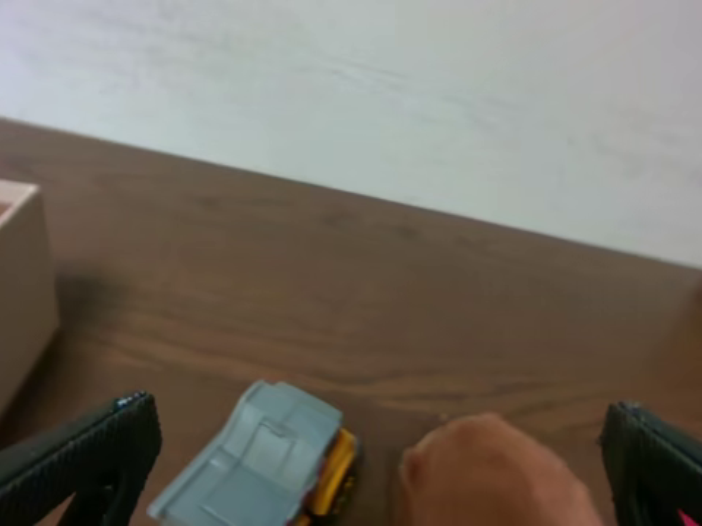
> Suppose someone at the camera is told the brown plush toy at pixel (499, 475) is leftward of the grey-yellow toy truck at pixel (263, 456). Were they told the truth?
no
> Sorting the brown plush toy at pixel (499, 475) and the grey-yellow toy truck at pixel (263, 456) by pixel x in descending order, which comes first, the grey-yellow toy truck at pixel (263, 456) or the brown plush toy at pixel (499, 475)?
the brown plush toy
